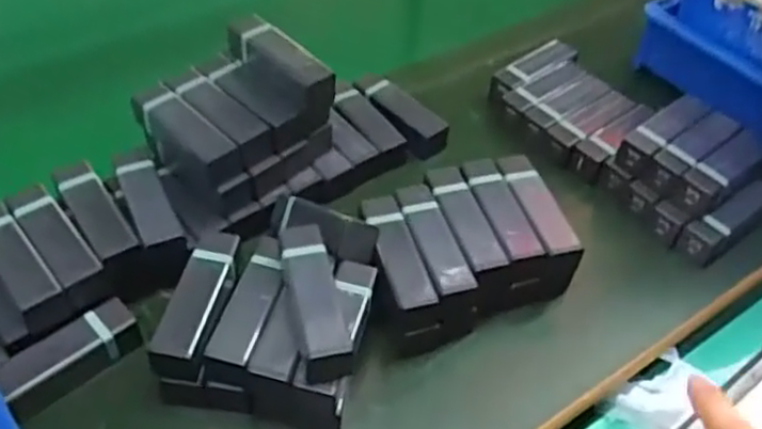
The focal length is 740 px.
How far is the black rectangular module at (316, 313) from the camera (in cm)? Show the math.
Opposite edges: (297, 226), (334, 380)
Physical size ~ 8.9 cm
Size in pixels = sqrt((334 - 297)**2 + (380 - 226)**2) = 158 px
Distance = focal length * physical size / size in pixels = 740 * 8.9 / 158 = 41.7 cm
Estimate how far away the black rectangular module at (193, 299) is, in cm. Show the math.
Opposite edges: (223, 233), (166, 378)
Physical size ~ 9.3 cm
Size in pixels = sqrt((223 - 166)**2 + (378 - 233)**2) = 156 px
Distance = focal length * physical size / size in pixels = 740 * 9.3 / 156 = 44.1 cm
